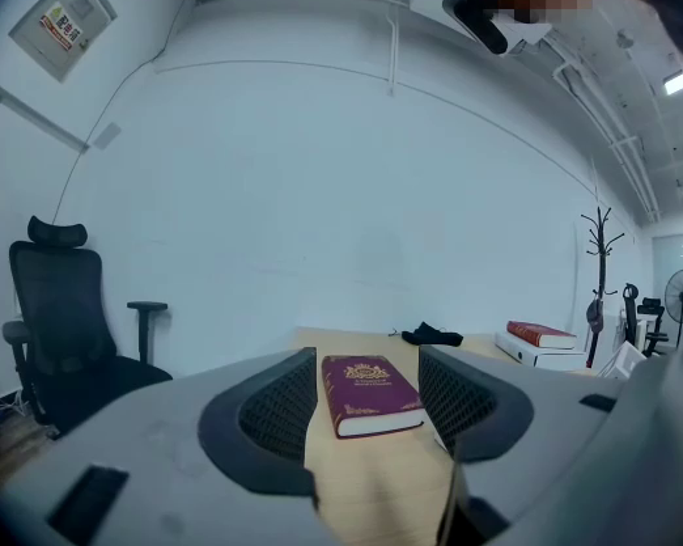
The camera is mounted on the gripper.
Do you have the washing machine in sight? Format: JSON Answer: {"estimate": false}
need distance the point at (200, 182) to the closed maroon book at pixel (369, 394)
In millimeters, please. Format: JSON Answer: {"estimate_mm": 1011}
